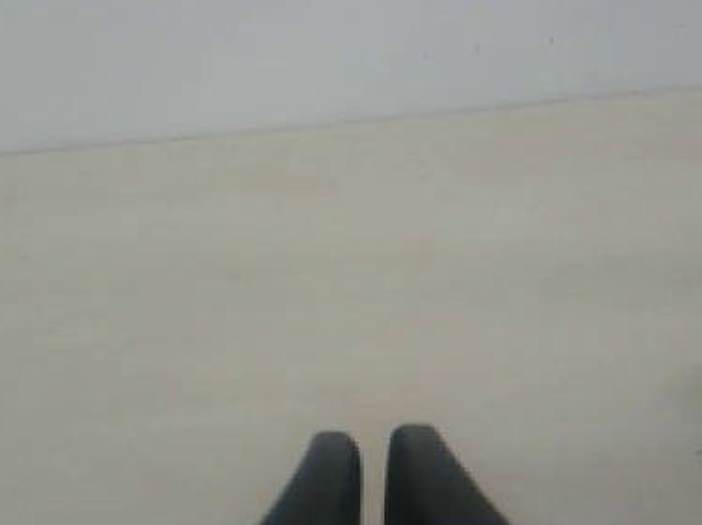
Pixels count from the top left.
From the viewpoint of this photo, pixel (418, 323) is 0.46 m away.
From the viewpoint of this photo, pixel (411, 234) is 0.54 m away.
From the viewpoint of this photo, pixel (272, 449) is 0.39 m away.
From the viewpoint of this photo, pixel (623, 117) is 0.64 m away.
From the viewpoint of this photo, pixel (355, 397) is 0.41 m away.
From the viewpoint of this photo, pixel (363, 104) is 0.68 m away.
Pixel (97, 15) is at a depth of 0.64 m.
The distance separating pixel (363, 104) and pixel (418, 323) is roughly 0.26 m.
